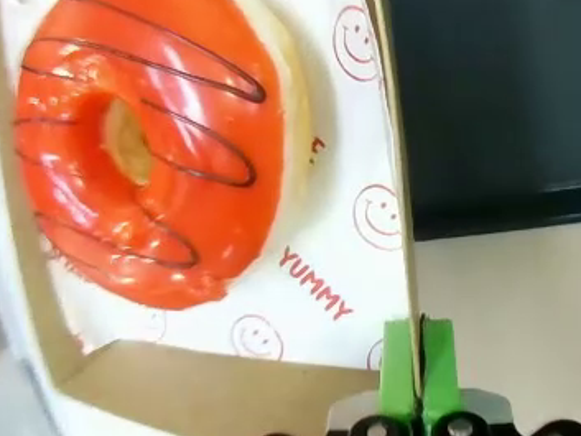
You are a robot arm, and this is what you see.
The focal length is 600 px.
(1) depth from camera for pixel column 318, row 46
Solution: 5.2 in
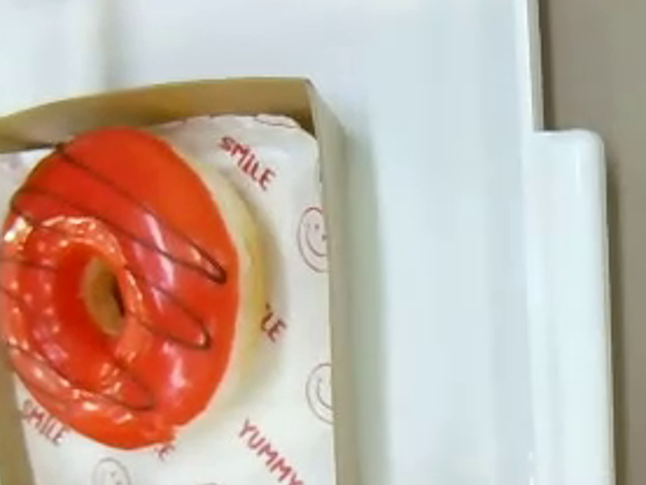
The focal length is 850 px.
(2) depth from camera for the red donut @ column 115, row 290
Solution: 9.7 in
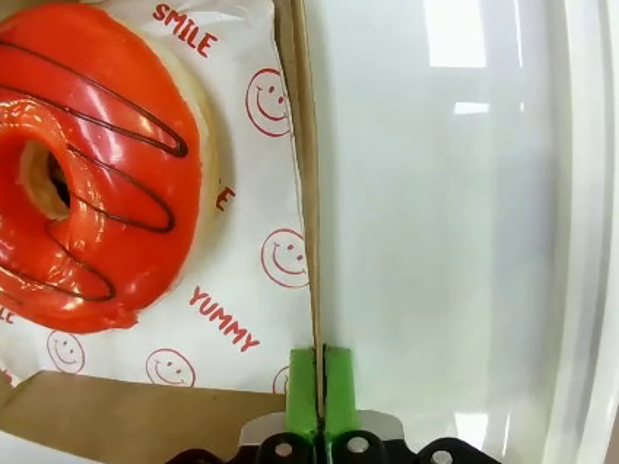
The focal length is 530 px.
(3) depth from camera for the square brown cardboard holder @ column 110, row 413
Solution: 6.5 in
